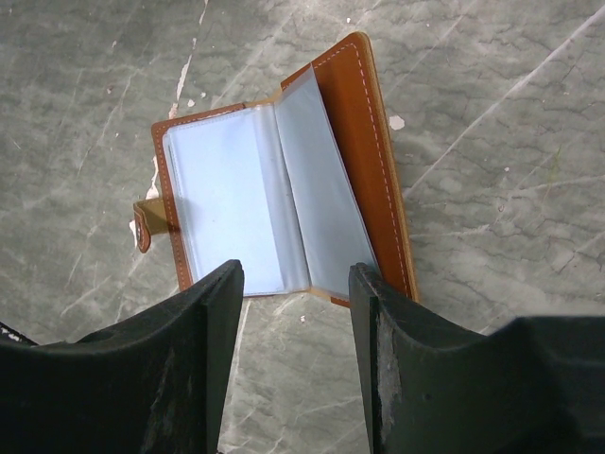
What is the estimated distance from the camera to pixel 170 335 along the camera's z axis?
78 millimetres

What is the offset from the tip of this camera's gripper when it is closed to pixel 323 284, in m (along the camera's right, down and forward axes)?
(0.010, 0.013, 0.034)

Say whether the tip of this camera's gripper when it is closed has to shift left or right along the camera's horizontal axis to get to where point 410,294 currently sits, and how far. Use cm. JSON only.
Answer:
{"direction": "right", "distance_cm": 4.0}

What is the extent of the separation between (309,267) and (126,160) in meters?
0.128

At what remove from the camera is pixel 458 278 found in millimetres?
183

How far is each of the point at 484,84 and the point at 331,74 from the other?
7.7 cm

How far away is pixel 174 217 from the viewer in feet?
0.677

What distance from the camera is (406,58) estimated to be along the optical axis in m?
0.175

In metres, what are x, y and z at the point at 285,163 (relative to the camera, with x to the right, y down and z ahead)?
(-0.012, -0.030, 0.182)

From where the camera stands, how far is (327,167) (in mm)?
153

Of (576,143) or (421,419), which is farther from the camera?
(576,143)

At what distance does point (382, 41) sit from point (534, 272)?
13.2 cm

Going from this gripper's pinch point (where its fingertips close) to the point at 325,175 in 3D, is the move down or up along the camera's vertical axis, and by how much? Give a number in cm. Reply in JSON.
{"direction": "up", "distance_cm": 3.7}

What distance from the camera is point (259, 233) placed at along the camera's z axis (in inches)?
7.49

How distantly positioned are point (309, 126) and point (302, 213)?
0.044 metres

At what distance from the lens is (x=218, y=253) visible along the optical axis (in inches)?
7.85

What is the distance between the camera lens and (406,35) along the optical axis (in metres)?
0.173

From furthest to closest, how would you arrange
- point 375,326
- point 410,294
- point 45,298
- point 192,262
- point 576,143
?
point 45,298 → point 192,262 → point 576,143 → point 410,294 → point 375,326

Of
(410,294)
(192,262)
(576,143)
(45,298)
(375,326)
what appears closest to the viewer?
(375,326)

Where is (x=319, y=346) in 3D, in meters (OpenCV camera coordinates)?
(0.005, 0.068, 0.206)

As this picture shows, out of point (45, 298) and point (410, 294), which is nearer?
point (410, 294)

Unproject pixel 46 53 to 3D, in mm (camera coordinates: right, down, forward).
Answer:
(-159, -103, 222)

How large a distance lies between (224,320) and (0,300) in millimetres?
241

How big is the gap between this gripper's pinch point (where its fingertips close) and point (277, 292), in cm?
5.2

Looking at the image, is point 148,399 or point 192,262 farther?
point 192,262

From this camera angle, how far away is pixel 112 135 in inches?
8.64
